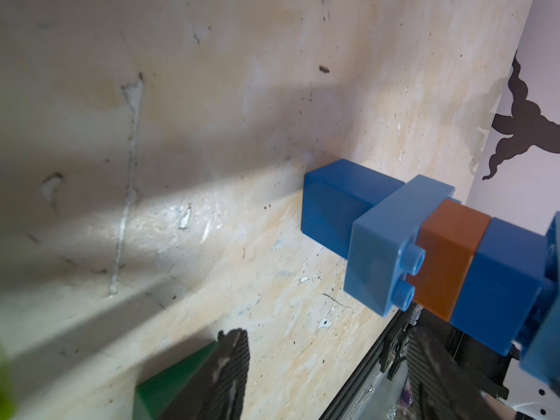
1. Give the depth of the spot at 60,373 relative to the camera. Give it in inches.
It's roughly 3.6 in from the lens.
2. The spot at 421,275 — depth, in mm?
The depth is 98 mm.
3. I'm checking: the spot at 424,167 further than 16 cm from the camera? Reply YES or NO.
YES
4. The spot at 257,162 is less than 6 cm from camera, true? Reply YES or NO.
NO
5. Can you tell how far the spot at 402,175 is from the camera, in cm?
About 22.6 cm from the camera.
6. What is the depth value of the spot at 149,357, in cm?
Looks like 11.1 cm.
